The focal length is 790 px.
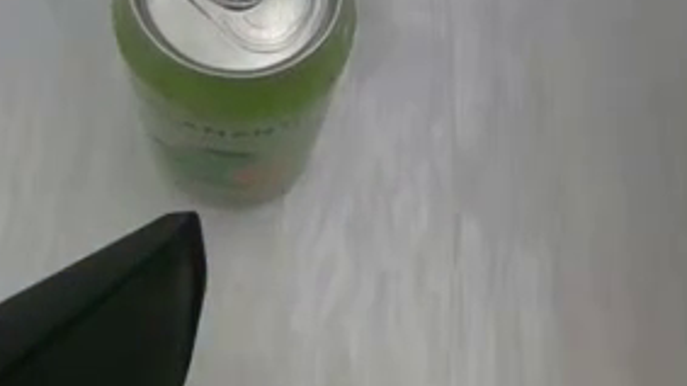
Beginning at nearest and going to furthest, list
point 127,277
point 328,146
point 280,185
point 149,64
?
point 127,277
point 149,64
point 280,185
point 328,146

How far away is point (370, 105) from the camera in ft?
1.112

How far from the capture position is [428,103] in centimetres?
34.3

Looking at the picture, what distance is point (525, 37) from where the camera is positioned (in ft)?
1.172

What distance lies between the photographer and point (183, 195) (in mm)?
319

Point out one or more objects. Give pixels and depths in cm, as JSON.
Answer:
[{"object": "green can", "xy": [239, 30], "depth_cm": 20.6}]

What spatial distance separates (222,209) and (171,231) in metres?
0.221

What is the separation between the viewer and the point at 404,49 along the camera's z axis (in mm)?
347

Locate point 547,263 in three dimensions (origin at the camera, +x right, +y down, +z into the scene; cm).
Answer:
(8.7, 3.0, 33.3)

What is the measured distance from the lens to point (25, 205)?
31.1 cm

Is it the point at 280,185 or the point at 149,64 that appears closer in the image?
the point at 149,64

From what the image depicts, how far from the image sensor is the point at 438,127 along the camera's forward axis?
0.341 meters

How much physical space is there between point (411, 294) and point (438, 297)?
0.037ft

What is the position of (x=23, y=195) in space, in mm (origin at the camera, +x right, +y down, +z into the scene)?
(-122, 0, 312)

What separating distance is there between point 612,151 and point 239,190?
172mm

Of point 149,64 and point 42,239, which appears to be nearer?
point 149,64

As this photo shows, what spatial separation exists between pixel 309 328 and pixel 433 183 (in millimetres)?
79

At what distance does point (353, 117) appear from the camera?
1.105 feet
